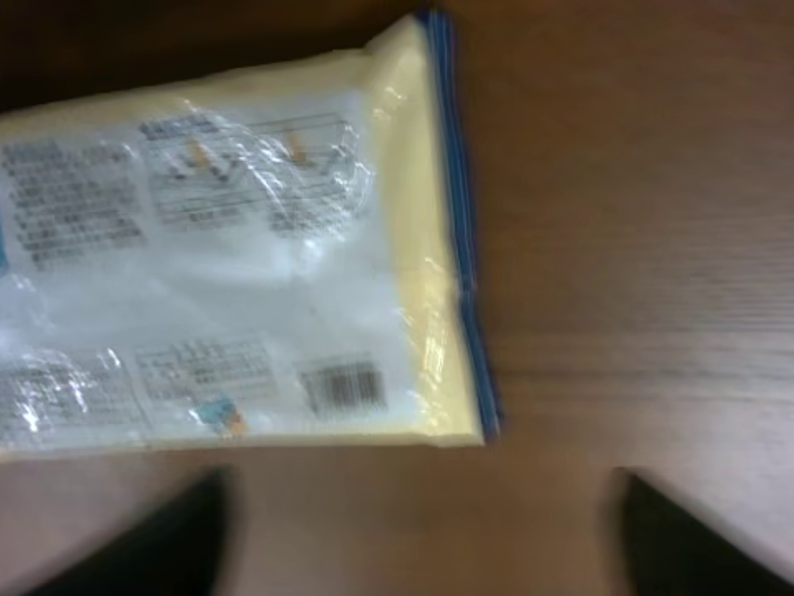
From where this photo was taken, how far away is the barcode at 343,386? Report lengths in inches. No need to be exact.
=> It's 7 inches away.
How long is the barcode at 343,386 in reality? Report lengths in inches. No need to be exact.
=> Maybe 1 inch.
